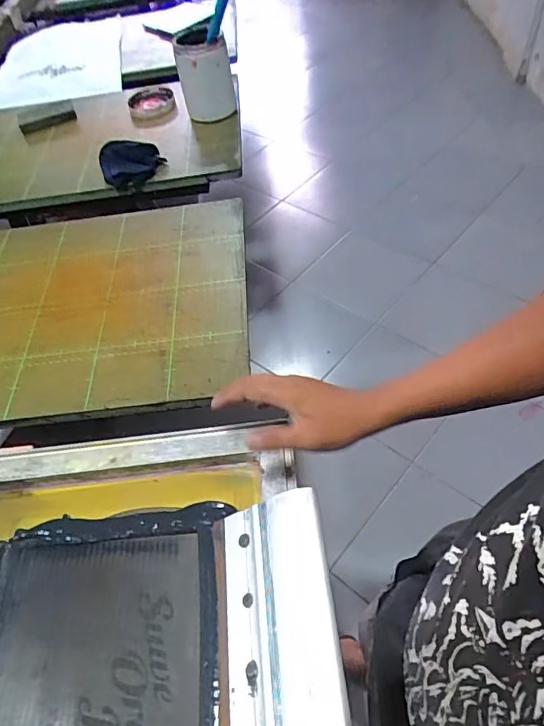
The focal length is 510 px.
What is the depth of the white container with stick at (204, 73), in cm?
99.4
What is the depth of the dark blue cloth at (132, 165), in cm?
95.0
